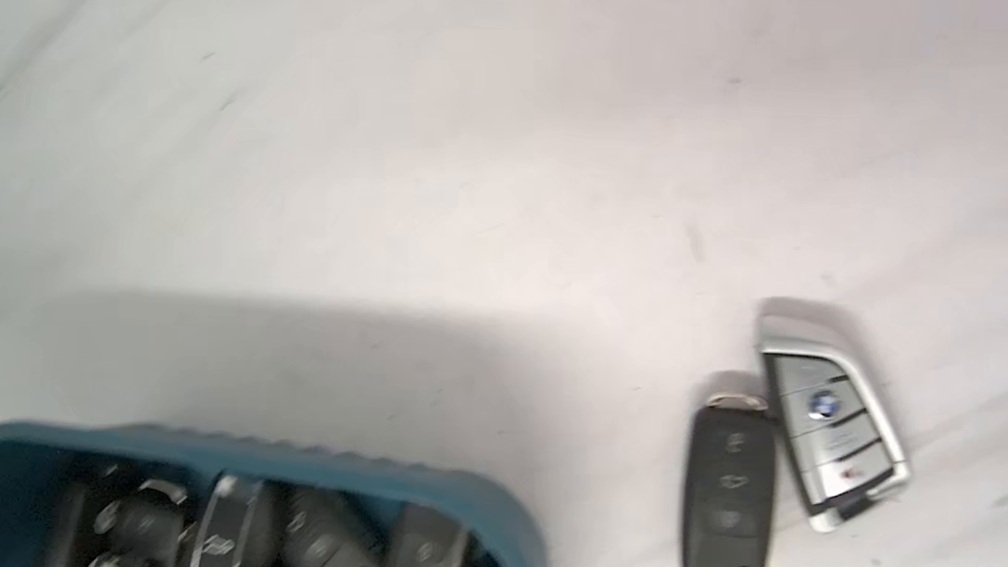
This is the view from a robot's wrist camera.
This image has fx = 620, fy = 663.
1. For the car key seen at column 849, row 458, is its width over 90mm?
no
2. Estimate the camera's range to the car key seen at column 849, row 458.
226mm
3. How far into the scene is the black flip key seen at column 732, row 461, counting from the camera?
231mm
